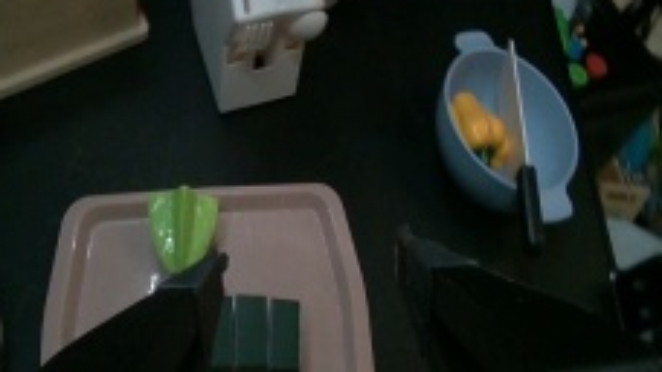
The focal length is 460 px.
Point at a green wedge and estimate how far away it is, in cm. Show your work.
Location: (187, 231)
Endpoints: (152, 231), (213, 231)
Apparent size = 213 − 152 = 61 px
Physical size ≈ 4.1 cm
Distance from the camera = focal length × physical size / apparent size = 460 × 4.1 / 61 = 30.9 cm
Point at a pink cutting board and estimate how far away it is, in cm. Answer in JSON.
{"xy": [323, 254], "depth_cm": 35.4}
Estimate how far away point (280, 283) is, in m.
0.339
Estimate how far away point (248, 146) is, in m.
0.385
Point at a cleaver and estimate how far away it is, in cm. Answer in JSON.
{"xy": [518, 114], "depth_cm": 37.8}
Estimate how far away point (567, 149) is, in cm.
38.9
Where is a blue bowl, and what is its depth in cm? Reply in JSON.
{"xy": [550, 129], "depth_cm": 40.9}
